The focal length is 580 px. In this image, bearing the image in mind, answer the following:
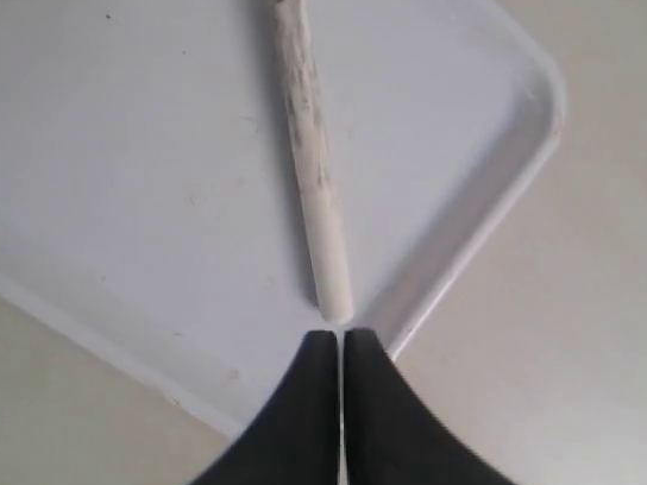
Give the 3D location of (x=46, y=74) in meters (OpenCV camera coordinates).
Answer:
(-0.099, -0.060, 0.210)

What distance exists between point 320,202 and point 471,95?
0.078 metres

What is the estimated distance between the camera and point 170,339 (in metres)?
0.236

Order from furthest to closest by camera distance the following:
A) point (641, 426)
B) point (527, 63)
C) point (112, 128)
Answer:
point (641, 426), point (527, 63), point (112, 128)

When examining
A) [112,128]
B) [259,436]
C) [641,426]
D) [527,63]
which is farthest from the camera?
[641,426]

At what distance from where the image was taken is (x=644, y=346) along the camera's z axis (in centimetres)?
28.2

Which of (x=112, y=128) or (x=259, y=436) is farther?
(x=112, y=128)

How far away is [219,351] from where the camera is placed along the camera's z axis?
0.241 meters

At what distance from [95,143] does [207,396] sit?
108 millimetres

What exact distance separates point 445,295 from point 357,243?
0.155ft

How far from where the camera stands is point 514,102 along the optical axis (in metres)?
0.244

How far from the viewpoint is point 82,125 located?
0.215 m

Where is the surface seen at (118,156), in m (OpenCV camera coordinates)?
(-0.077, -0.032, 0.220)

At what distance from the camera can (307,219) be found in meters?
0.236

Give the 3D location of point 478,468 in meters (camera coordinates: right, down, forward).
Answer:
(0.019, 0.027, 0.073)

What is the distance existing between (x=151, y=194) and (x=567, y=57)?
0.183 metres

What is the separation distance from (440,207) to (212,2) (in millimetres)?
122

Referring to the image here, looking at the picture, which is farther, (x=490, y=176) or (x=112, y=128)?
(x=490, y=176)

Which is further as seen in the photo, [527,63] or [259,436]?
[527,63]

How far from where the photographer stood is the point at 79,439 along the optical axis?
23.6 centimetres

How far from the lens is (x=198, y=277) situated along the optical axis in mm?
234

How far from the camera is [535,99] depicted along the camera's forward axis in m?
0.248

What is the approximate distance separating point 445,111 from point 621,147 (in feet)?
0.284
